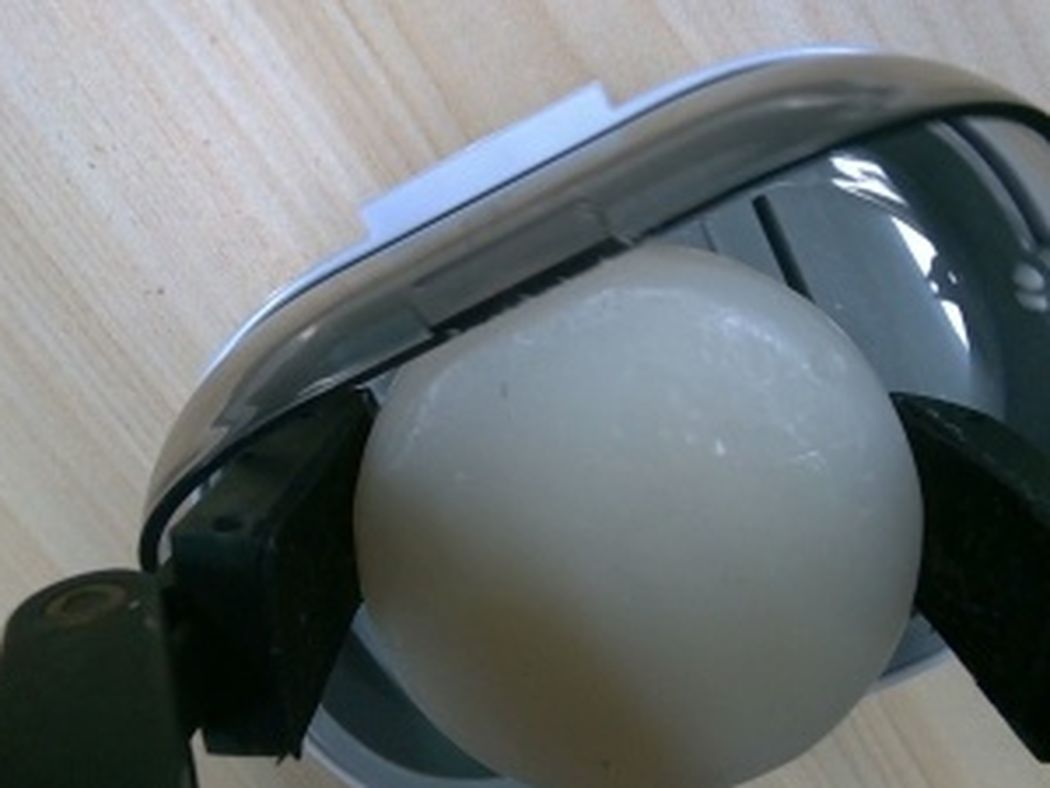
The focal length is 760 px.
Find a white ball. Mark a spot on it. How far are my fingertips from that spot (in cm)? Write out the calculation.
Where the fingertips would meet: pixel (618, 436), depth ≈ 11.2 cm
White ball: pixel (638, 502), depth ≈ 7.7 cm
Forward = object depth − fingertip depth = 7.7 − 11.2 = -3.5 cm
Right of the fingertips ≈ -0.1 cm
Down from the fingertips ≈ 0.5 cm
Total distance = √(forward² + right² + down²) = √((-3.5)² + (-0.1)² + 0.5²) = 3.5 cm
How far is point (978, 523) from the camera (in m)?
0.078
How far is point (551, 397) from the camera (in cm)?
7.6
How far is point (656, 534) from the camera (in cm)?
7.7
